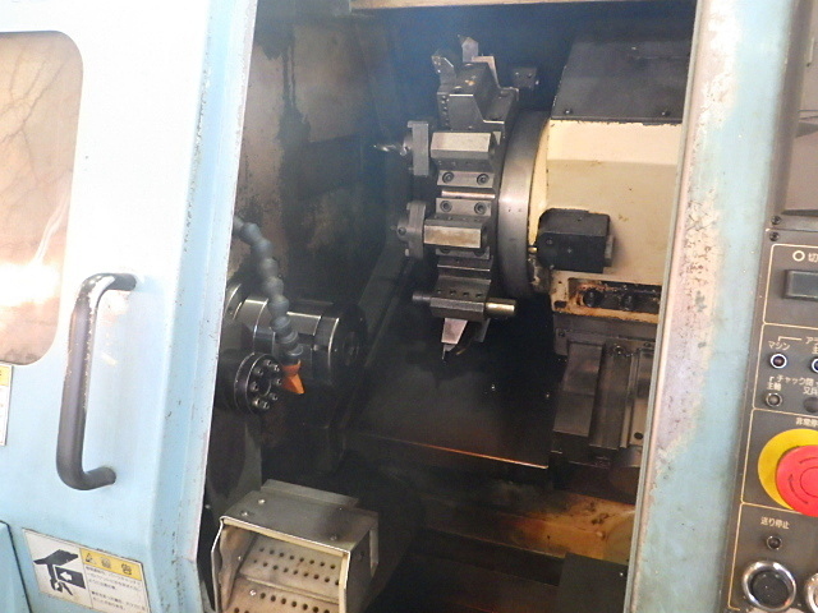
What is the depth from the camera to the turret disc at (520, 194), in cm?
109.3
